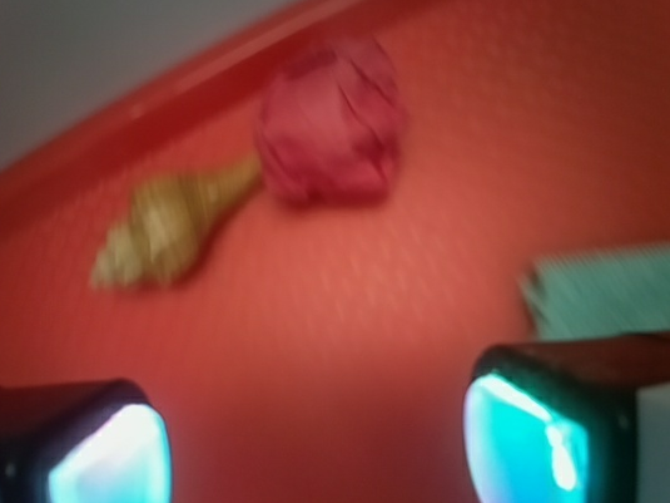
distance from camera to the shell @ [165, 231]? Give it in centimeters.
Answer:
Relative to the camera, the shell @ [165, 231] sits at a depth of 13.0 centimeters.
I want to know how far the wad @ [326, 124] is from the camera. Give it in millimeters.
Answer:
From where the picture was taken, the wad @ [326, 124] is about 120 millimeters away.
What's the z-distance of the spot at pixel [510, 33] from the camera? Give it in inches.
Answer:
The camera sees the spot at pixel [510, 33] at a depth of 6.1 inches.
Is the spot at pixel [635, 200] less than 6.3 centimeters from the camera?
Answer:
nope
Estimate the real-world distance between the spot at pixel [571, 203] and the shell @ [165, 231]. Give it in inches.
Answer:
The actual distance between the spot at pixel [571, 203] and the shell @ [165, 231] is close to 5.4 inches.
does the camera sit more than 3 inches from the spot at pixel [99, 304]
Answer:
yep
